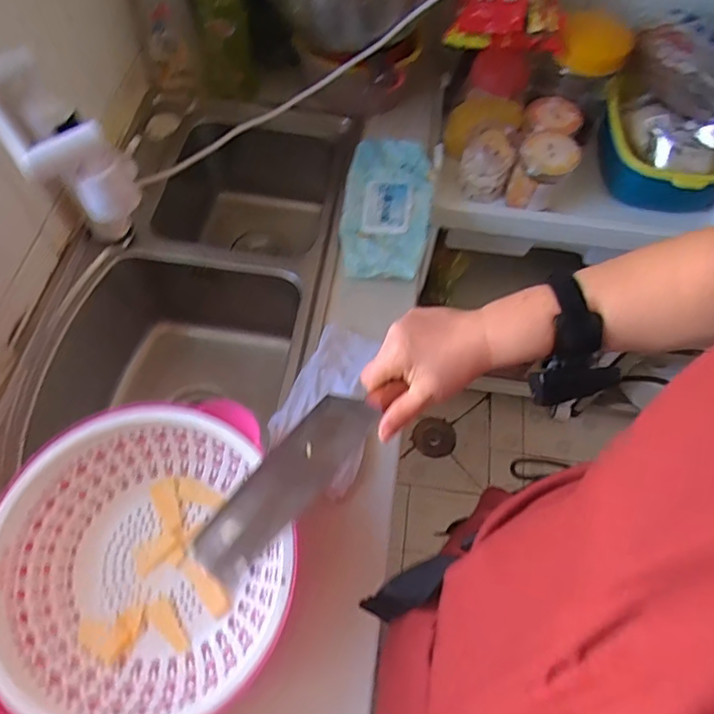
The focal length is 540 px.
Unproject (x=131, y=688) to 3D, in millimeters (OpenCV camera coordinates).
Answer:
(-218, 320, 518)

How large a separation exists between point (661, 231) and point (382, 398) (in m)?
0.693

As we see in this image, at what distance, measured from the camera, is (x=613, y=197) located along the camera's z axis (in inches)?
34.01

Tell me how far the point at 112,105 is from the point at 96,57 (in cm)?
7.2

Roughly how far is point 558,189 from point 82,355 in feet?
2.978

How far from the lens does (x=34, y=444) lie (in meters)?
1.067

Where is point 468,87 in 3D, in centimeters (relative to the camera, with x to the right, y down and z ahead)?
(19.0, -45.6, 90.9)

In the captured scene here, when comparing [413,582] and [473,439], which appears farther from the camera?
[473,439]

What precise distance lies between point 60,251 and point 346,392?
1.476ft

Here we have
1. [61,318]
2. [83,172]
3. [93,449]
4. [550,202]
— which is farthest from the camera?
[550,202]

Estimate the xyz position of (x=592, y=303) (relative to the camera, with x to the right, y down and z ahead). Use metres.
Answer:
(0.186, -0.042, 0.423)

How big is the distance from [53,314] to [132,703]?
49.8 centimetres

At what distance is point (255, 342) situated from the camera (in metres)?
0.938

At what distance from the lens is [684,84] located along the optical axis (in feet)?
2.833

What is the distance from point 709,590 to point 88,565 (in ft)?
1.916

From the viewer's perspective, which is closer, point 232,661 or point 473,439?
point 232,661

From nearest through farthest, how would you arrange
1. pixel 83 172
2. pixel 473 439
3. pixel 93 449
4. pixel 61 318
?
pixel 83 172, pixel 93 449, pixel 61 318, pixel 473 439

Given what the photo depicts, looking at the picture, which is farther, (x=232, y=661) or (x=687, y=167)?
(x=687, y=167)

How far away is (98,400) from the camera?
110.1cm

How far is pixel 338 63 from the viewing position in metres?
0.827

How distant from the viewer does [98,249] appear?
2.580ft

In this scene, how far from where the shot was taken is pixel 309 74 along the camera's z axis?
89.0cm

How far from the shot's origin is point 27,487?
0.533 meters
